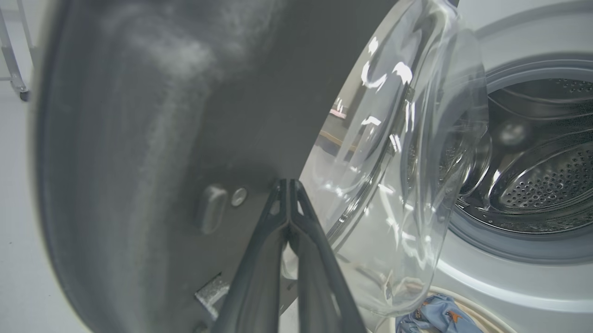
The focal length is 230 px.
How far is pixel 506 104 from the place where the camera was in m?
0.56

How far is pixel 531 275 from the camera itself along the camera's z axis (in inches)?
14.53

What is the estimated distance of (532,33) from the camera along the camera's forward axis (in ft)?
0.95

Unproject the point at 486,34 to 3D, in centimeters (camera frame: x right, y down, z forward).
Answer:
(28.1, -18.7, 31.9)

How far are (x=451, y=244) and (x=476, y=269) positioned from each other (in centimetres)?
6.3

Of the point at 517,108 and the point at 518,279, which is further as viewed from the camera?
the point at 517,108

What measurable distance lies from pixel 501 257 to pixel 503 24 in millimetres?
386

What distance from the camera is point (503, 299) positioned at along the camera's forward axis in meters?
0.39

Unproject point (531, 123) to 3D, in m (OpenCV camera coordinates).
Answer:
(0.587, -0.095, 0.539)

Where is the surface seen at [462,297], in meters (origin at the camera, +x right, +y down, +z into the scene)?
(0.326, 0.267, 0.430)

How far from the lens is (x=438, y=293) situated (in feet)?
1.45

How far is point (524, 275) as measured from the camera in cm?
37.5

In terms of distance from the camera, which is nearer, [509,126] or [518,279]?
[518,279]

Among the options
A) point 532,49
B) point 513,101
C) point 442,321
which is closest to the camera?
point 532,49

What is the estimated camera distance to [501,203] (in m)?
0.63

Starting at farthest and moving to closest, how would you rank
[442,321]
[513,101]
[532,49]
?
[513,101]
[442,321]
[532,49]

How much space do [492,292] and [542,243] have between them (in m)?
0.13

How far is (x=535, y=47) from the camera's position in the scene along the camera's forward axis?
0.960 feet

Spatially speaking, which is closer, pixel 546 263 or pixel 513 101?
pixel 546 263

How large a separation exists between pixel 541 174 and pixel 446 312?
1.538ft

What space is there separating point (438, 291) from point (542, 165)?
0.44 meters

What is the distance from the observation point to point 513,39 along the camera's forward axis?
304 millimetres

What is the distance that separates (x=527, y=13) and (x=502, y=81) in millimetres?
91
